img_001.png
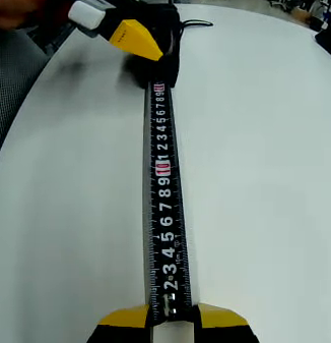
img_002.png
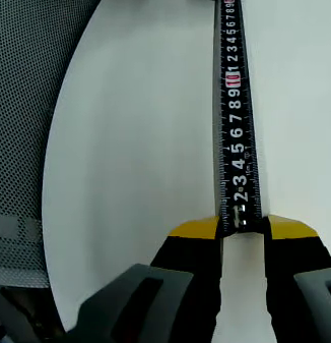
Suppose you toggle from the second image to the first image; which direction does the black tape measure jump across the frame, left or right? left
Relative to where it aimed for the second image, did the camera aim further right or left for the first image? right
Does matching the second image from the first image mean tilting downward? yes
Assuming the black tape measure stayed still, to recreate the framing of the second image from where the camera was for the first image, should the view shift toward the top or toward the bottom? toward the bottom
